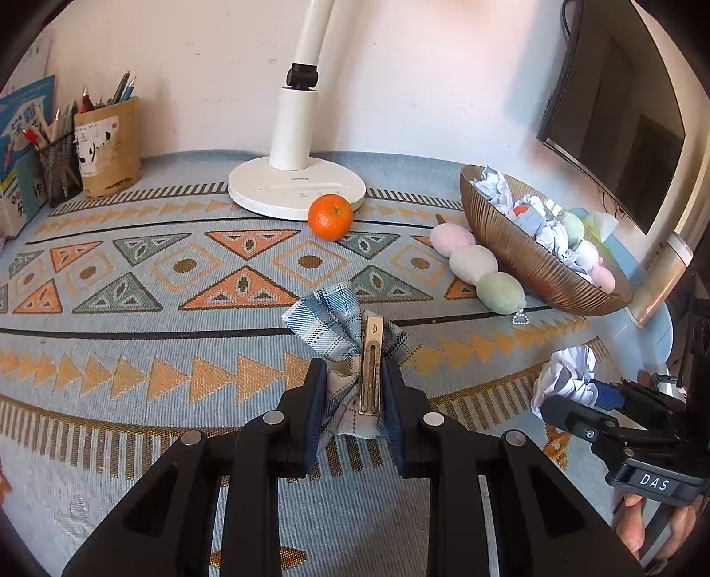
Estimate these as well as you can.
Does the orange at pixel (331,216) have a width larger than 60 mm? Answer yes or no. No
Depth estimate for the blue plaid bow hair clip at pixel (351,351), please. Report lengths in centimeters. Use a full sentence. Along the camera's viewing axis, the blue plaid bow hair clip at pixel (351,351) is 12.5 cm out.
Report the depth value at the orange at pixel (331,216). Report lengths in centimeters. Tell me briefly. The depth of the orange at pixel (331,216) is 21.5 cm.
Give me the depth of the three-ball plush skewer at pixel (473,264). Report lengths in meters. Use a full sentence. The three-ball plush skewer at pixel (473,264) appears at a camera distance of 0.216 m.
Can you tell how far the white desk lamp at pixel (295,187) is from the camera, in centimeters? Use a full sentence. In this image, the depth of the white desk lamp at pixel (295,187) is roughly 26.4 cm.
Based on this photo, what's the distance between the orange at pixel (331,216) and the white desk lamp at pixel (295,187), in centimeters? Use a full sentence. The real-world distance between the orange at pixel (331,216) and the white desk lamp at pixel (295,187) is approximately 8.1 cm.
